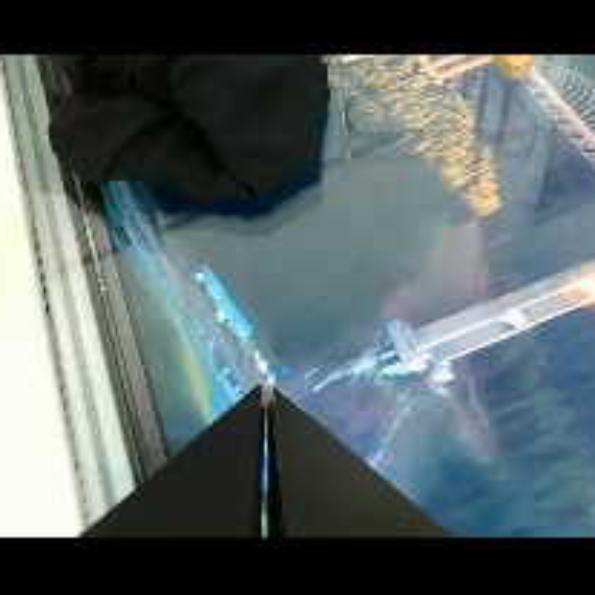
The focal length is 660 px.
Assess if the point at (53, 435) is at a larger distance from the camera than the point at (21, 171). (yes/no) No.
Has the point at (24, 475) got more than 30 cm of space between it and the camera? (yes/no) Yes.
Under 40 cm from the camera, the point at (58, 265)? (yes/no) No.
